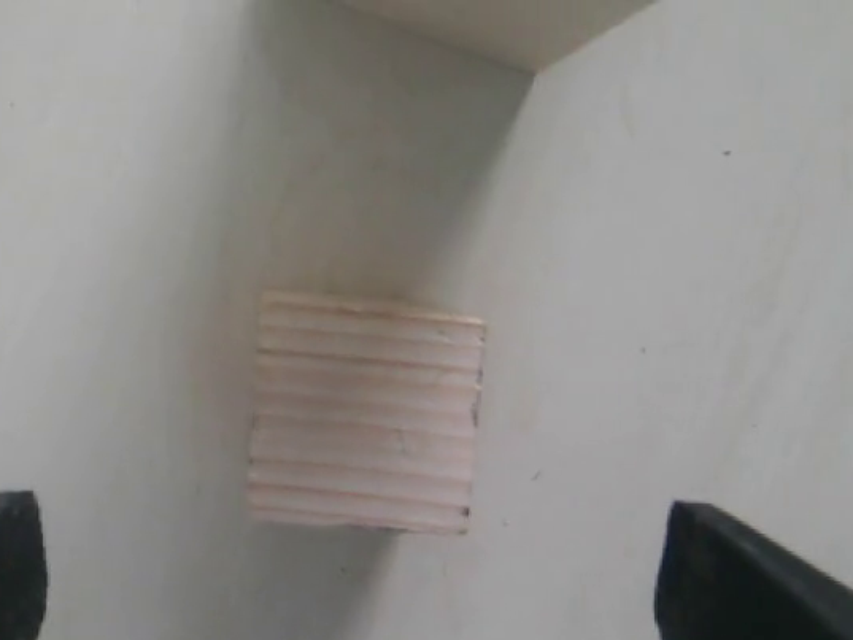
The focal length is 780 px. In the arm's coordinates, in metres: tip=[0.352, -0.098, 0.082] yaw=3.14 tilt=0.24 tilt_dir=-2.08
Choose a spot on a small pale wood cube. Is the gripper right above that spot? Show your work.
Small pale wood cube: pixel (366, 385)
Going straight down, the gripper lands at: (334, 458)
Error right in the image ≈ 0.007 m
Error up in the image ≈ 0.016 m
Image right, in the arm's axes = (cos(yaw), sin(yaw)) = (cos(3.14), sin(3.14)) = (-1.000, 0.002)
Image up, in the arm's axes = (-sin(yaw), cos(yaw)) = (-0.002, -1.000)
Move = error right × image right + error up × image up = 0.007 × (-1.000, 0.002) + 0.016 × (-0.002, -1.000) = (-0.007, -0.016) m
Goal = tip + move = (0.352, -0.098) + (-0.007, -0.016) = (0.345, -0.114) m
Distance to move = √((-0.007)² + (-0.016)²) = 0.017 m
Lined up (within 0.02 m)? 0.017 < 0.02, so yes
